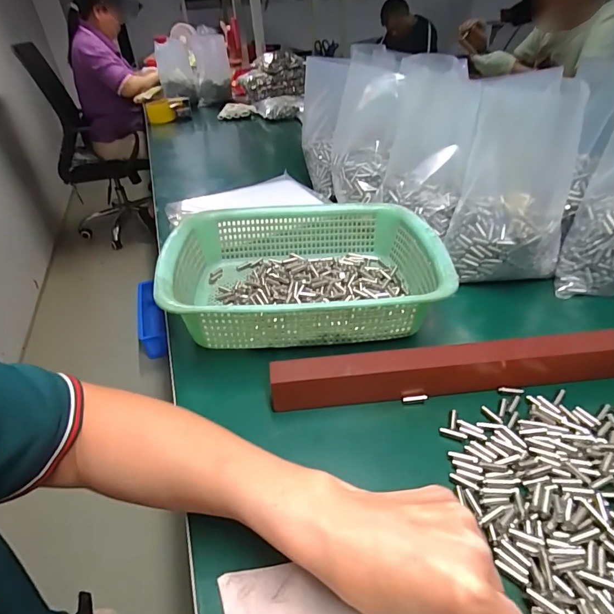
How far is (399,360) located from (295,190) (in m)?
0.490

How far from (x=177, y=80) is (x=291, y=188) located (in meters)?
1.071

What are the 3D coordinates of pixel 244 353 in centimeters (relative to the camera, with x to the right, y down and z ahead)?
(-6.5, 4.8, 42.0)

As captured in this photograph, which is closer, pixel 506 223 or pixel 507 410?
pixel 507 410

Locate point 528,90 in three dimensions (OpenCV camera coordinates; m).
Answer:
(0.242, -0.237, 0.450)

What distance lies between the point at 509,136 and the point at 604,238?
15.8 centimetres

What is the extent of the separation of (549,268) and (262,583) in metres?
0.474

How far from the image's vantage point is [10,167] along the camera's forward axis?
194.9 cm

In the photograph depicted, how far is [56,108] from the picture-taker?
71.53 inches

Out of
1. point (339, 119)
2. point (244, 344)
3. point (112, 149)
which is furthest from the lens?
point (112, 149)

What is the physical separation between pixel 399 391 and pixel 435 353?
47 millimetres

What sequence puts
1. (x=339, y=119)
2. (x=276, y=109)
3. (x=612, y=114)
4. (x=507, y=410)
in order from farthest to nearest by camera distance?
(x=276, y=109)
(x=339, y=119)
(x=612, y=114)
(x=507, y=410)

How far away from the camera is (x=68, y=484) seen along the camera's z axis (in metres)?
0.287

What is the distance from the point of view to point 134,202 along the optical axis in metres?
2.428

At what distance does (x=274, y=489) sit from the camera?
22.5 cm

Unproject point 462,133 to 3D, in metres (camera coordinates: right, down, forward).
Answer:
(0.198, -0.221, 0.523)

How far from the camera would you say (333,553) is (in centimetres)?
20.1

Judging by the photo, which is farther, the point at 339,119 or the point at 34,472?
the point at 339,119

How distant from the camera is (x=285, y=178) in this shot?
0.778 meters

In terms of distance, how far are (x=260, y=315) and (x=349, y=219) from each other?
230 millimetres

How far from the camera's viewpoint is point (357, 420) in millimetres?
351

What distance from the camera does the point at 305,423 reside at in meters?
0.349

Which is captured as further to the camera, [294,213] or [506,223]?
[294,213]
